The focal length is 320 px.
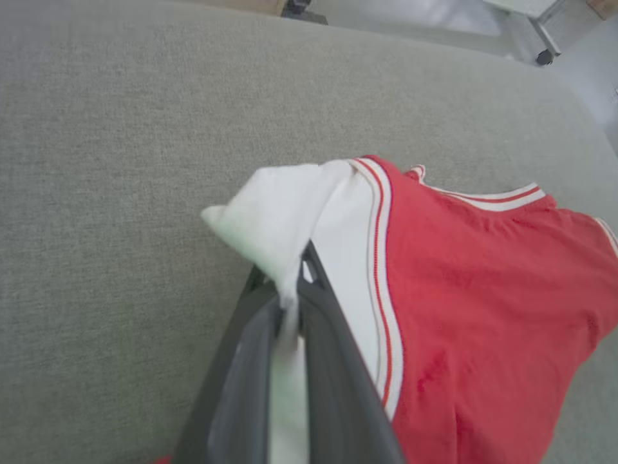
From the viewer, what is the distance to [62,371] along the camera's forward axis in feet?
0.398

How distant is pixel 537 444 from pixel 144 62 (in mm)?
346

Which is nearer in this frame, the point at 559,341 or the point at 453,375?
the point at 453,375

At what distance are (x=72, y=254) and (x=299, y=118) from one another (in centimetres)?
16.4

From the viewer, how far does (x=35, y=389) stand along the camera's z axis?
0.379 feet

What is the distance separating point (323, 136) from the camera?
22.5 cm

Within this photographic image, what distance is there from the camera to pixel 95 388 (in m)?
0.125

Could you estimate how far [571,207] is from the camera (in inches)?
13.58

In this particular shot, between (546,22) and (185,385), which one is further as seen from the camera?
(546,22)

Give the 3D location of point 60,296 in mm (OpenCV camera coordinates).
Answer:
(-111, 29, 128)

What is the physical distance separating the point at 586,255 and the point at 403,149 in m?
0.189

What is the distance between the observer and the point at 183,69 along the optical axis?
0.641ft

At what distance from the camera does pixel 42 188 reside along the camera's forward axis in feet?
0.449

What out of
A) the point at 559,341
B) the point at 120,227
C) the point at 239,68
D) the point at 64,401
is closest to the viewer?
the point at 64,401

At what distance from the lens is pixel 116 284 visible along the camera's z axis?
13.9cm

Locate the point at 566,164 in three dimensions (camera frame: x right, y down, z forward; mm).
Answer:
(293, -78, 377)

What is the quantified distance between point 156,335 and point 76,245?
0.057 metres
